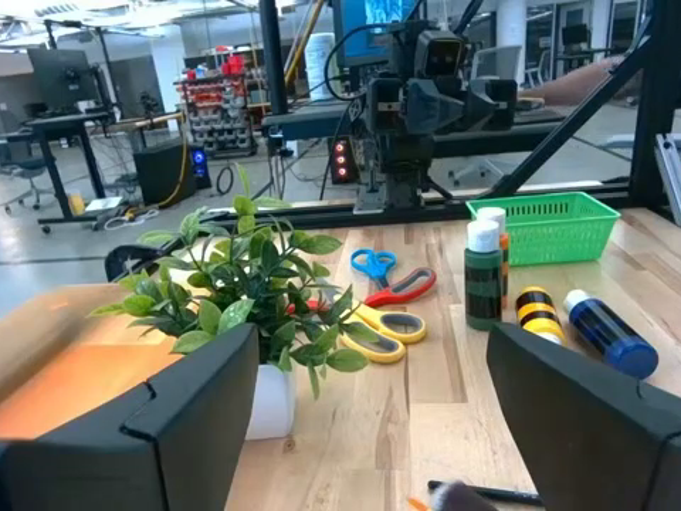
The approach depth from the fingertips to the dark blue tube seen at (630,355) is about 19.0 centimeters.
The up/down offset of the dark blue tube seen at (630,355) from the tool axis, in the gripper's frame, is 12.2 centimeters down.
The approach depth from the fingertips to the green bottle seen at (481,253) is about 28.5 centimeters.
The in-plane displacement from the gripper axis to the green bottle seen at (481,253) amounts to 11.9 centimeters right and 7.7 centimeters down.
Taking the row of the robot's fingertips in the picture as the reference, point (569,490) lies below it.
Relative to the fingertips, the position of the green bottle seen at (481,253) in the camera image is higher.
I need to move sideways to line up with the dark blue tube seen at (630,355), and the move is 20.4 centimeters right.
